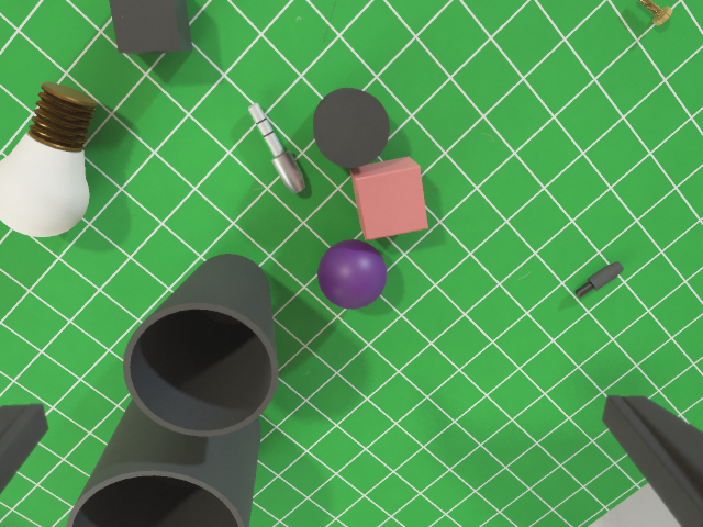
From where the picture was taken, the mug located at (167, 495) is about 35.5 cm away.
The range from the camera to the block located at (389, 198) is 27.8 cm.
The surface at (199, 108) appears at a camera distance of 28.8 cm.
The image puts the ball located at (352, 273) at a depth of 28.6 cm.
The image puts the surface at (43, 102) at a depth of 25.4 cm.
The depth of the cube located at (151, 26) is 24.7 cm.
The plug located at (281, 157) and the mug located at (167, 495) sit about 23.7 cm from each other.
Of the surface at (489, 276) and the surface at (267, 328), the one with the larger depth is the surface at (489, 276).
